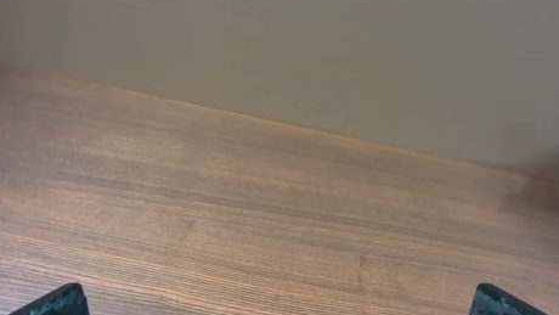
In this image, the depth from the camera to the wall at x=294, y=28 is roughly 544 millimetres.
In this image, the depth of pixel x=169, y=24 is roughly 553 millimetres.
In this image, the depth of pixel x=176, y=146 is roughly 495 millimetres.
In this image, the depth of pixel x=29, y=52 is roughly 588 millimetres.
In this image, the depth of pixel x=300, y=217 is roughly 418 millimetres.
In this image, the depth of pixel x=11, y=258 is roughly 298 millimetres.
